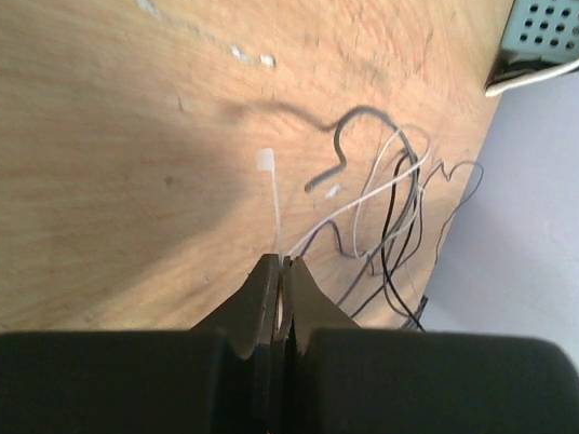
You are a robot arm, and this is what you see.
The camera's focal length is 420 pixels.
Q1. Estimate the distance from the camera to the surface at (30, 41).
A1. 81 millimeters

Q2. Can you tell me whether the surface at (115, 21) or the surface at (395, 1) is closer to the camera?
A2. the surface at (115, 21)

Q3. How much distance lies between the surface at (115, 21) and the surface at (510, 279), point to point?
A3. 783 millimeters

